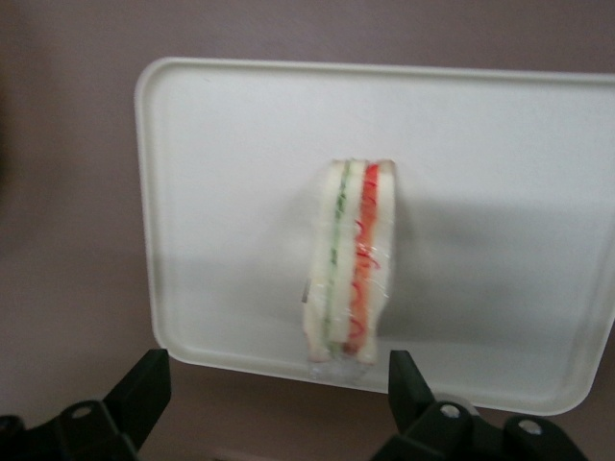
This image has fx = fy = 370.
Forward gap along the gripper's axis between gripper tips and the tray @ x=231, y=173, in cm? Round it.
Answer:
About 15 cm, forward only.
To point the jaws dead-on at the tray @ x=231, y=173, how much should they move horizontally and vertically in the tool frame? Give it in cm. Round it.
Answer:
To center the tray @ x=231, y=173 on the tool axis, the gripper moves 5 cm to the left and 8 cm up.
